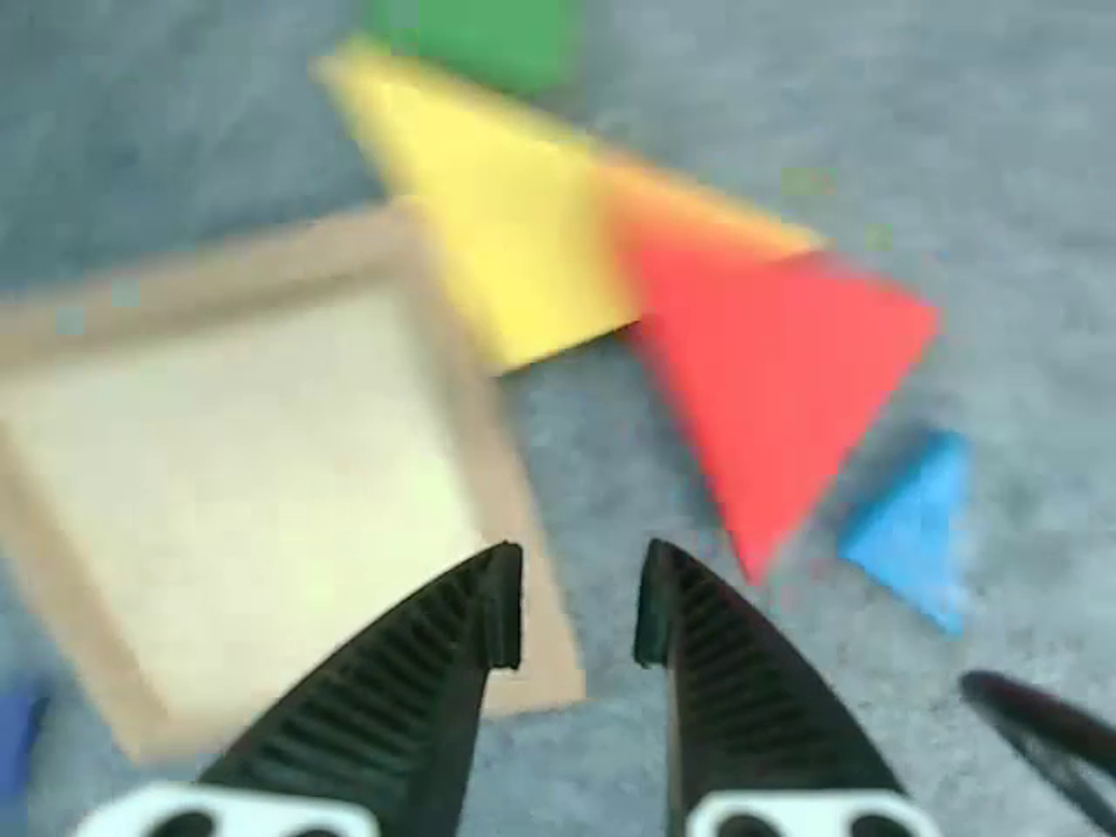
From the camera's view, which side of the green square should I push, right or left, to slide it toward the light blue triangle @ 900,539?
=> Left
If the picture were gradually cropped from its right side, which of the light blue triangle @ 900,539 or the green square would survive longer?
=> The green square
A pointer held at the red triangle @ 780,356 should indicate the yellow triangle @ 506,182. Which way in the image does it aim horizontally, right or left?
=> Left
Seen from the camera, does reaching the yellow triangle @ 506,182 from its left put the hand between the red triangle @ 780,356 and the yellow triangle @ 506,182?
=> No
